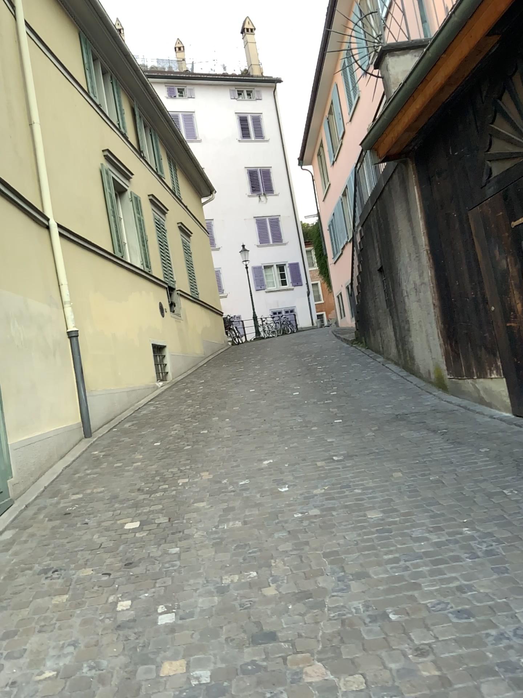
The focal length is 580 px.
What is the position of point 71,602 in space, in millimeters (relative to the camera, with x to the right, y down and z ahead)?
(-1016, 1353, 3084)

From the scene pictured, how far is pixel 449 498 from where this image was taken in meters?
3.86

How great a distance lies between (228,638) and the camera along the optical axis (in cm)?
256

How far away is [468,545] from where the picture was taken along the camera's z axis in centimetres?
316

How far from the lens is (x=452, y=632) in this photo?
239 centimetres

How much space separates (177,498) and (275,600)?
2.00 meters

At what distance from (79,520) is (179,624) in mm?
2054

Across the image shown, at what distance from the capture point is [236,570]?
322cm

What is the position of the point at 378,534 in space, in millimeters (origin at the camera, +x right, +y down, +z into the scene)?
(689, 1111, 3453)

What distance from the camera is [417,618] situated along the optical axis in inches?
99.2

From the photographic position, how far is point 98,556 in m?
3.69

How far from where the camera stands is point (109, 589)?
3.19m

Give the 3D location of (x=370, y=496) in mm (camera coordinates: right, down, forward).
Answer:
(763, 1054, 4113)

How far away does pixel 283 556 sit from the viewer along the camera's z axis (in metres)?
3.32
